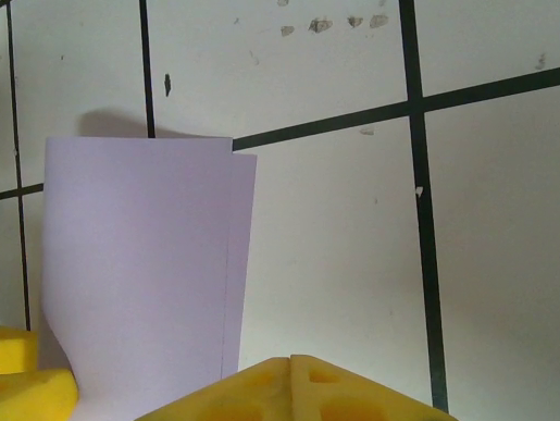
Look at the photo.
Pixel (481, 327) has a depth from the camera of 10.4 cm.
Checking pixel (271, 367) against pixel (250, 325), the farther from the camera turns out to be pixel (250, 325).
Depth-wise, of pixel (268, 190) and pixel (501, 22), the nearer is pixel (501, 22).
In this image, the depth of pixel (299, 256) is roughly 13.2 cm.
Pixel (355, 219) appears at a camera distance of 12.2 cm.
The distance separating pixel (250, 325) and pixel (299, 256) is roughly 3.0 cm.
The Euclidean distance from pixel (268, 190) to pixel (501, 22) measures 7.7 cm.
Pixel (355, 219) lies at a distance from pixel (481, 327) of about 4.3 cm.
